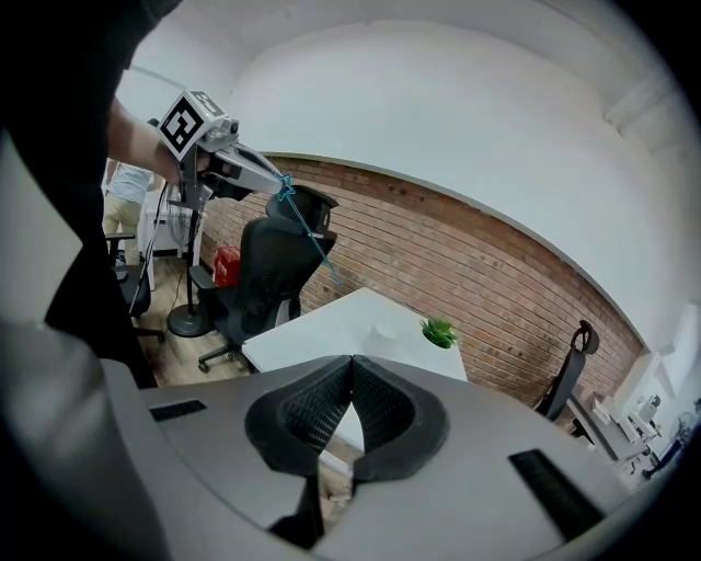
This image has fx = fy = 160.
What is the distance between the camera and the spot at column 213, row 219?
64.9 inches
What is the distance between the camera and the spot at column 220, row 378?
31.7 inches
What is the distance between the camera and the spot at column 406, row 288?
38.6 inches
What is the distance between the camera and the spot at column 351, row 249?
42.3 inches
